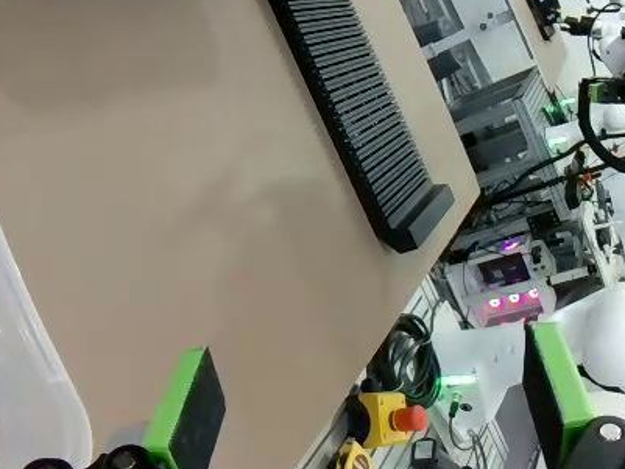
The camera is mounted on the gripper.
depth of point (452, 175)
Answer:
97.9 centimetres
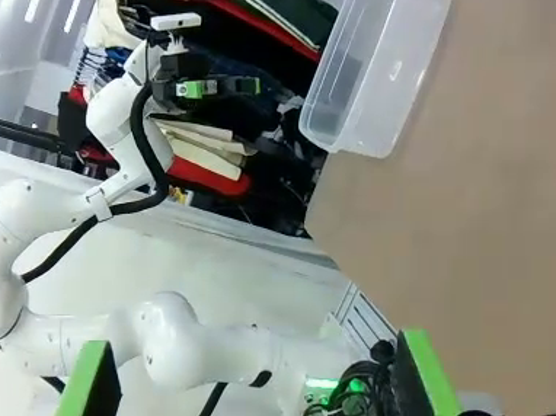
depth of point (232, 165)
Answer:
208.1 centimetres
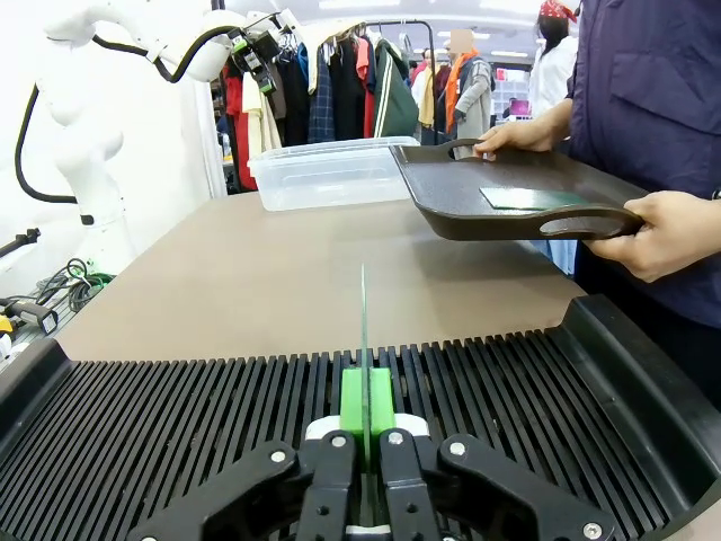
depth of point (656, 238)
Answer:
27.0 centimetres
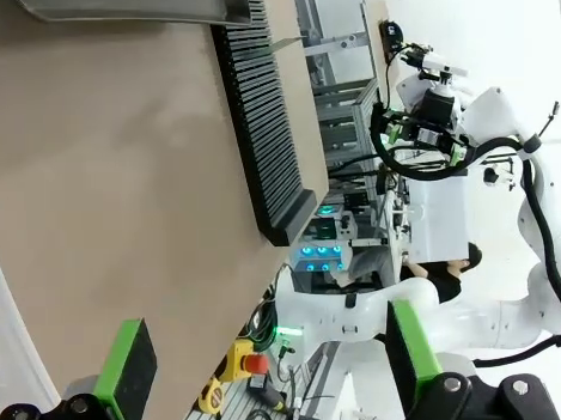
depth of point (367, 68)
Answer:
346.0 centimetres
